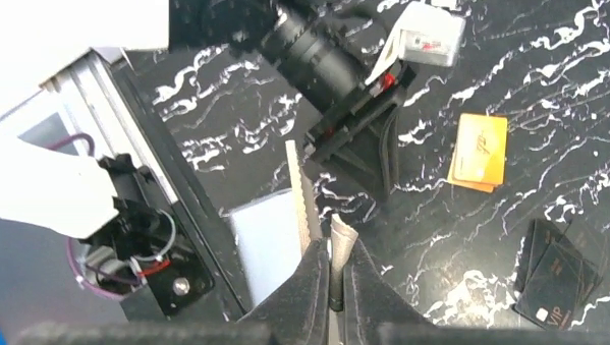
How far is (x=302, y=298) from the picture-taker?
91 mm

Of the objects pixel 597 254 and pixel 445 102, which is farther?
pixel 445 102

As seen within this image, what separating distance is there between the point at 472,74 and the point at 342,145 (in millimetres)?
279

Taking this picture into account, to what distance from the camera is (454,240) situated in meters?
0.494

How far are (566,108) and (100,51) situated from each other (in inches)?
26.38

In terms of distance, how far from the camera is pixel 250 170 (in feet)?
1.913

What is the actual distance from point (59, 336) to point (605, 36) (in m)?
0.674

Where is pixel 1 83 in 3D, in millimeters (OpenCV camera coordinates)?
(-427, -124, 663)

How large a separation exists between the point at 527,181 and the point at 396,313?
48.4cm

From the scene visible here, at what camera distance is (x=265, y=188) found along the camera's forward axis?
22.39 inches

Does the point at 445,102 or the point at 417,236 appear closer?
the point at 417,236

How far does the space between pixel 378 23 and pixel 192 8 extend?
1.296 feet

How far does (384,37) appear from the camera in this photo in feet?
1.995

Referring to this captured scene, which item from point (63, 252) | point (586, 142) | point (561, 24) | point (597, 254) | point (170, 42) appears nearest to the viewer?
point (170, 42)

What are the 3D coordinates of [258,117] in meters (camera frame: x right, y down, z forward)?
(-0.061, -0.074, 0.608)

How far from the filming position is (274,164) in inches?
22.75

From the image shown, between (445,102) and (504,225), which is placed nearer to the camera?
(504,225)

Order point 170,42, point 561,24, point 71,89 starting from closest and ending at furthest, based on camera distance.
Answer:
point 170,42
point 561,24
point 71,89

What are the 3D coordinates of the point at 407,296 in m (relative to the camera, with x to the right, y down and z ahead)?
(0.117, 0.140, 0.485)

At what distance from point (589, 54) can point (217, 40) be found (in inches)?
19.05

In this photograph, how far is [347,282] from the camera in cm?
10.1

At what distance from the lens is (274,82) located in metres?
0.621

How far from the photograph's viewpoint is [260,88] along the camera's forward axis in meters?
0.624
